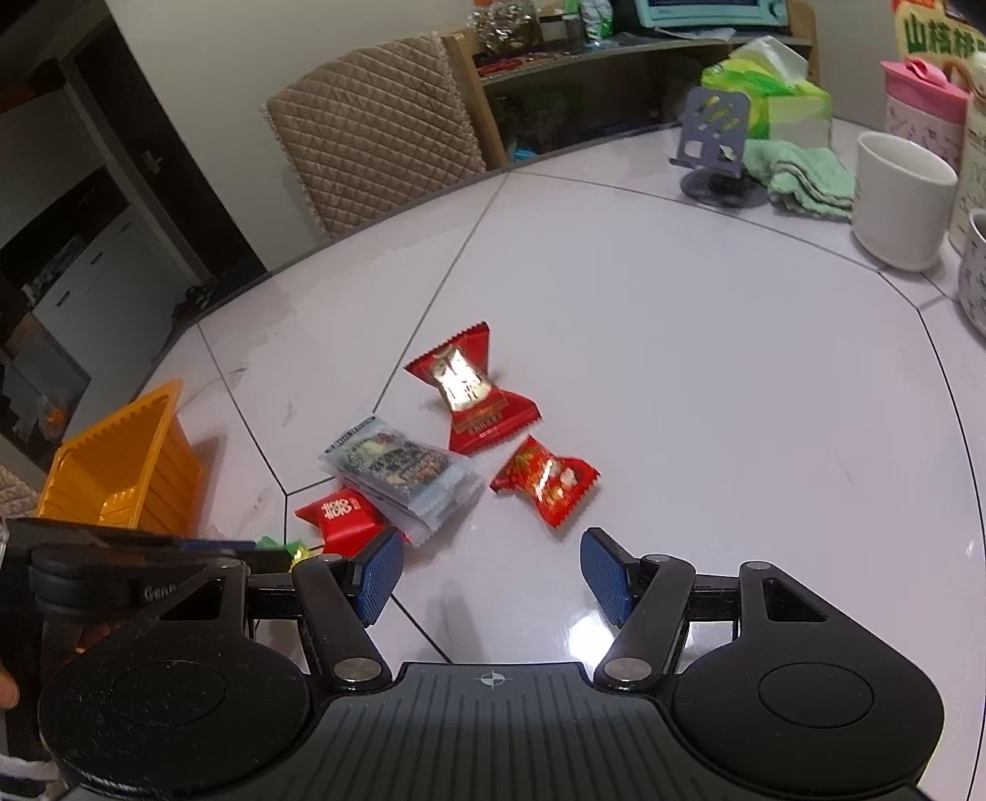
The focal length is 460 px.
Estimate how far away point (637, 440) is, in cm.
22.3
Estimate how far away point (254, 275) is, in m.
2.41
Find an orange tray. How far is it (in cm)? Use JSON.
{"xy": [131, 471], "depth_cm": 32.1}
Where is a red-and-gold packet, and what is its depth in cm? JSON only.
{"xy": [487, 413], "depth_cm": 23.7}
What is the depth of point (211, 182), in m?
1.02
